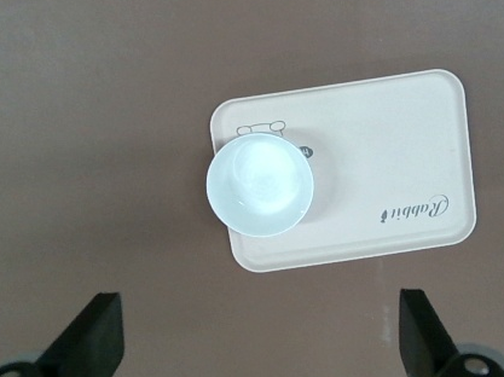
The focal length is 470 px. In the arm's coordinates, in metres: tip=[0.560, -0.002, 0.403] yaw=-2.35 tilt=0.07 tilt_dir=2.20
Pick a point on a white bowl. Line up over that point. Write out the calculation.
White bowl: pixel (260, 177)
Spot straight below the gripper: (288, 121)
Error right in the picture ≈ -0.034 m
Error up in the picture ≈ -0.065 m
Picture right, in the arm's axes = (cos(yaw), sin(yaw)) = (cos(-2.35), sin(-2.35)) = (-0.703, -0.711)
Picture up, in the arm's axes = (-sin(yaw), cos(yaw)) = (0.711, -0.703)
Move = error right * picture right + error up * picture up = -0.034 * (-0.703, -0.711) + (-0.065) * (0.711, -0.703) = (-0.022, 0.070) m
New position = tip + move = (0.560, -0.002) + (-0.022, 0.070) = (0.538, 0.068) m
Distance to move = sqrt((-0.022)^2 + 0.070^2) = 0.073 m
Lined up before the move (within 0.02 m)? 0.073 >= 0.02, so no
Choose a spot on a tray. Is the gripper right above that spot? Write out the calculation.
Tray: pixel (383, 141)
Spot straight below the gripper: (288, 121)
Error right in the picture ≈ 0.115 m
Error up in the picture ≈ -0.028 m
Picture right, in the arm's axes = (cos(yaw), sin(yaw)) = (cos(-2.35), sin(-2.35)) = (-0.703, -0.711)
Picture up, in the arm's axes = (-sin(yaw), cos(yaw)) = (0.711, -0.703)
Move = error right * picture right + error up * picture up = 0.115 * (-0.703, -0.711) + (-0.028) * (0.711, -0.703) = (-0.101, -0.062) m
New position = tip + move = (0.560, -0.002) + (-0.101, -0.062) = (0.459, -0.064) m
Distance to move = sqrt((-0.101)^2 + (-0.062)^2) = 0.119 m
Lined up (within 0.02 m)? 0.119 >= 0.02, so no
